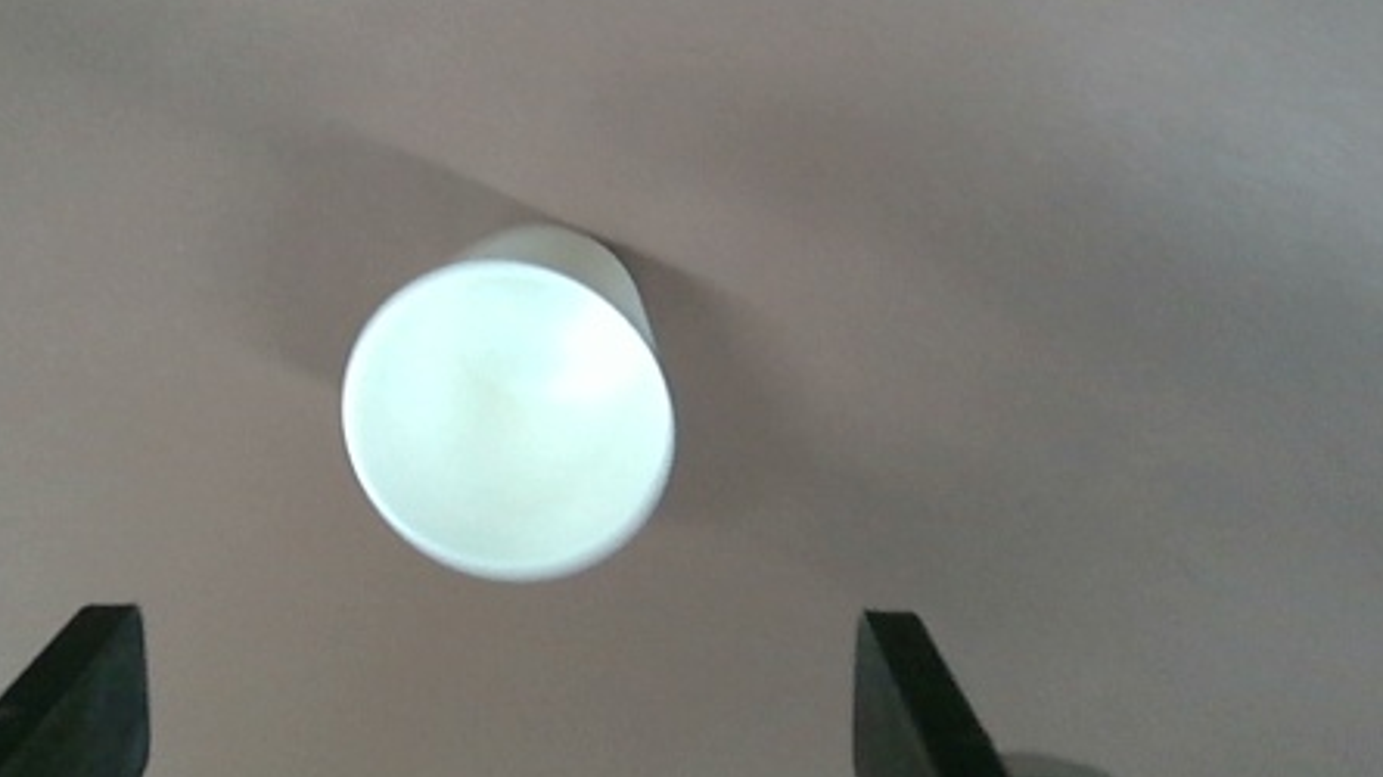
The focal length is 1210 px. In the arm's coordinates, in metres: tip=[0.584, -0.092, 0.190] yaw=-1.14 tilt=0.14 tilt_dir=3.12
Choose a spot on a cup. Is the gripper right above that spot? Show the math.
Cup: pixel (505, 418)
Going straight down, the gripper lands at: (566, 356)
Error right in the image ≈ -0.016 m
Error up in the image ≈ -0.015 m
Image right, in the arm's axes = (cos(yaw), sin(yaw)) = (cos(-1.14), sin(-1.14)) = (0.418, -0.909)
Image up, in the arm's axes = (-sin(yaw), cos(yaw)) = (0.909, 0.418)
Move = error right × image right + error up × image up = -0.016 × (0.418, -0.909) + (-0.015) × (0.909, 0.418) = (-0.020, 0.008) m
Target = tip + move = (0.584, -0.092) + (-0.020, 0.008) = (0.564, -0.084) m
Distance to move = √((-0.020)² + 0.008²) = 0.022 m
Lined up (within 0.02 m)? 0.022 ≥ 0.02, so no
